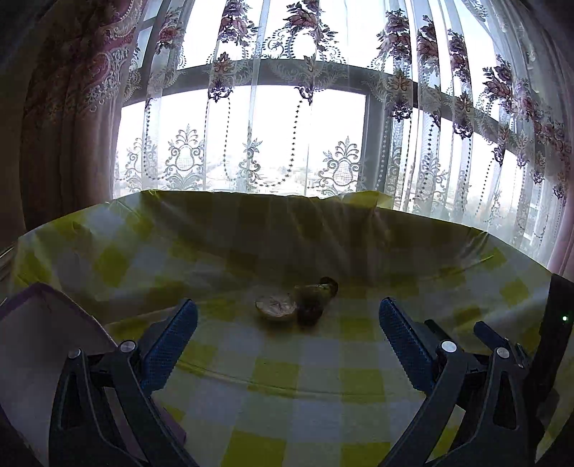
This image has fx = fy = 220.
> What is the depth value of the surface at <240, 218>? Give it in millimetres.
422 millimetres
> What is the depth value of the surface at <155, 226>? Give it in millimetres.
390 millimetres
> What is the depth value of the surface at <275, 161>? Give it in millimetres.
446 millimetres
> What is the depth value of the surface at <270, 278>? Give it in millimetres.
428 millimetres
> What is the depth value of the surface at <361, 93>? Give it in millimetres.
460 millimetres
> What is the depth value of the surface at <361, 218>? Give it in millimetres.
420 millimetres
